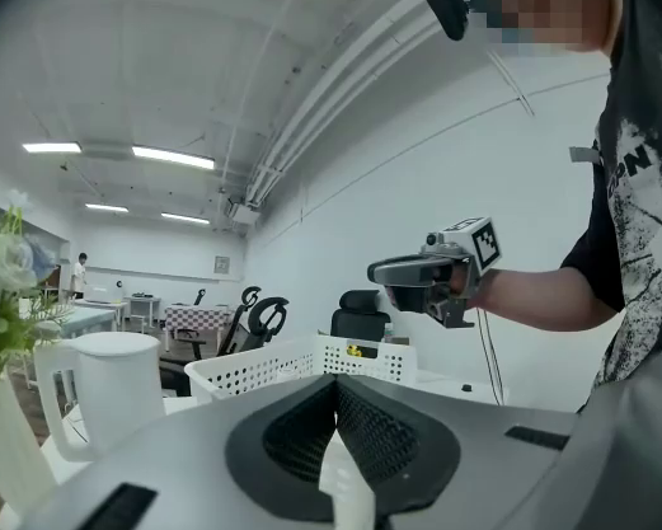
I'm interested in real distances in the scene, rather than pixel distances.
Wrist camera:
> What's the straight distance from the spot at pixel (257, 149) over to the spot at pixel (286, 207)? A rough figure will do.
roughly 1.2m
> Between the spot at pixel (428, 320) and the spot at pixel (411, 177), which is at greater depth?
the spot at pixel (411, 177)
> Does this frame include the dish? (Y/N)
N
